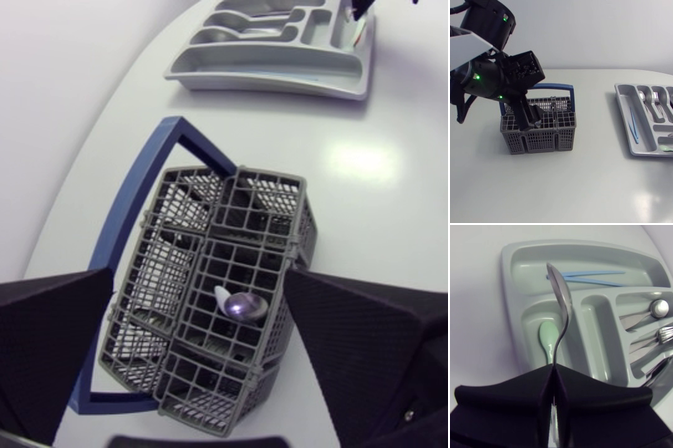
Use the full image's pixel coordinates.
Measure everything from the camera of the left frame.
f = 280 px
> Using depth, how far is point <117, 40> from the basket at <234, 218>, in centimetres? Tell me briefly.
A straight line from point <117, 40> to the basket at <234, 218> would be 68.6 centimetres long.
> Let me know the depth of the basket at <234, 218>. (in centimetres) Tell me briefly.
In camera coordinates, the basket at <234, 218> has a depth of 24.0 centimetres.
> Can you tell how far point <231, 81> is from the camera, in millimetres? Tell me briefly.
The distance between the lens and point <231, 81> is 422 millimetres.
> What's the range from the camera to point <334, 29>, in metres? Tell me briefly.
In camera coordinates, point <334, 29> has a depth of 0.367 metres.
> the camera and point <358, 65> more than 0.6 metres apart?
No
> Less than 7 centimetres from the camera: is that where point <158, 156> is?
No
